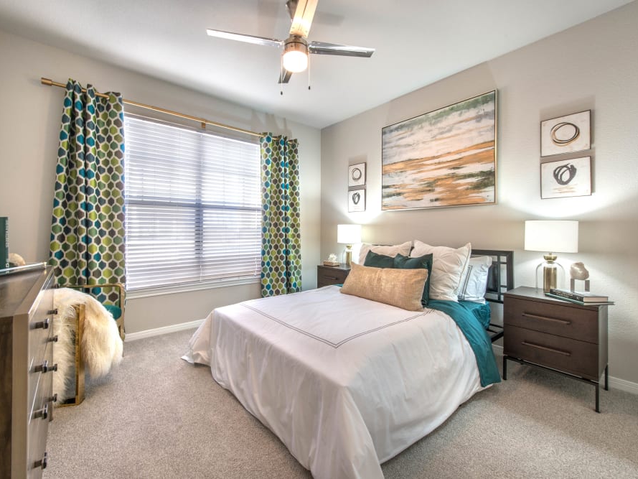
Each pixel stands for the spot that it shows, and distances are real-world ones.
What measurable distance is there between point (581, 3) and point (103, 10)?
3.58m

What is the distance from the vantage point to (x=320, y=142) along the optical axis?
4.78 metres

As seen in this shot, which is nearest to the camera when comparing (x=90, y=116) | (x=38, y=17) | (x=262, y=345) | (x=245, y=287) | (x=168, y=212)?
(x=262, y=345)

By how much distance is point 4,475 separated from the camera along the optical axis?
0.71 metres

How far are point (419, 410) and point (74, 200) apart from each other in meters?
3.29

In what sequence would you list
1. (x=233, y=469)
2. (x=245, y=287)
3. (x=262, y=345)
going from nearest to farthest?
(x=233, y=469)
(x=262, y=345)
(x=245, y=287)

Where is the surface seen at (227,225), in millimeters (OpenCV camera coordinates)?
(-1220, -182, 3779)

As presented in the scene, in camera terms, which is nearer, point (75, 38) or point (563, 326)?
point (563, 326)

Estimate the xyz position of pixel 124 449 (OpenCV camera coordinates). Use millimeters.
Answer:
(-1088, 1170, 1569)

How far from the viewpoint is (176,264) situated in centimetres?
335

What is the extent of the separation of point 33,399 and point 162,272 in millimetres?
2513

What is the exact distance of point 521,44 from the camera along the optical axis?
2.63 meters

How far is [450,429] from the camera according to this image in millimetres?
1767

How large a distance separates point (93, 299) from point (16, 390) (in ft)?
5.39

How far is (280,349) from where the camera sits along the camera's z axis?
1652mm

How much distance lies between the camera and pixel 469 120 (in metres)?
2.99

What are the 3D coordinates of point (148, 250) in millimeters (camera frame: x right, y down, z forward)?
(-1906, 128, 3147)

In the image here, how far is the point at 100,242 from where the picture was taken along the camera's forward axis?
2730mm

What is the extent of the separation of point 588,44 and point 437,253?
2.01 metres

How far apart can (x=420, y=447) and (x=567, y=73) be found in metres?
3.07

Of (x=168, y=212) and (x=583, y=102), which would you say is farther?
(x=168, y=212)

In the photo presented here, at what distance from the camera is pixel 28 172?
2.49m

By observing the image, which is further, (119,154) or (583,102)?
(119,154)
